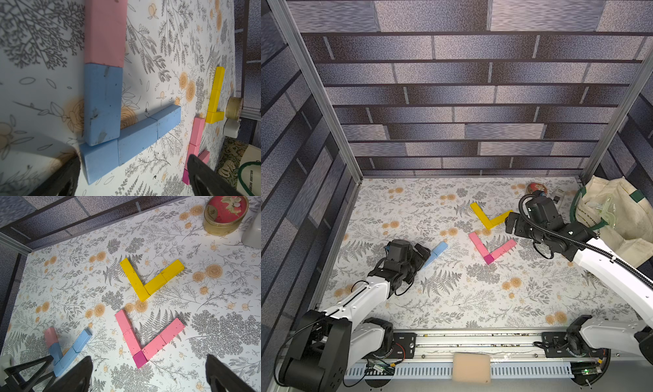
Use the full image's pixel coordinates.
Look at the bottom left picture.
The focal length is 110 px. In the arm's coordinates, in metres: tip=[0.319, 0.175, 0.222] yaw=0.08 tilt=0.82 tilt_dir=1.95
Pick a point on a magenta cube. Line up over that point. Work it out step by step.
Magenta cube: pixel (140, 360)
Going straight down, the gripper lands at: (174, 345)
Offset right in the picture ≈ -0.085 m
Offset up in the picture ≈ -0.034 m
Picture right, in the arm's axes = (cos(yaw), sin(yaw)) = (cos(0.08), sin(0.08)) = (0.997, 0.080)
Picture up, in the arm's axes = (-sin(yaw), cos(yaw)) = (-0.080, 0.997)
Move = offset right × picture right + offset up × picture up = -0.085 × (0.997, 0.080) + (-0.034) × (-0.080, 0.997) = (-0.082, -0.041) m
New position = tip + move = (0.319, 0.175) + (-0.082, -0.041) = (0.237, 0.134) m
Distance to move = √((-0.082)² + (-0.041)²) = 0.092 m
Lined up to begin with (within 0.02 m)? 0.092 ≥ 0.02, so no
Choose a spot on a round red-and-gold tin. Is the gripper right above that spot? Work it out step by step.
Round red-and-gold tin: pixel (225, 212)
Going straight down, the gripper lands at: (174, 345)
Offset right in the picture ≈ 0.152 m
Offset up in the picture ≈ 0.305 m
Picture right, in the arm's axes = (cos(yaw), sin(yaw)) = (cos(0.08), sin(0.08)) = (0.997, 0.080)
Picture up, in the arm's axes = (-sin(yaw), cos(yaw)) = (-0.080, 0.997)
Move = offset right × picture right + offset up × picture up = 0.152 × (0.997, 0.080) + 0.305 × (-0.080, 0.997) = (0.127, 0.316) m
New position = tip + move = (0.319, 0.175) + (0.127, 0.316) = (0.446, 0.491) m
Distance to move = √(0.127² + 0.316²) = 0.341 m
Lined up (within 0.02 m)? 0.341 ≥ 0.02, so no
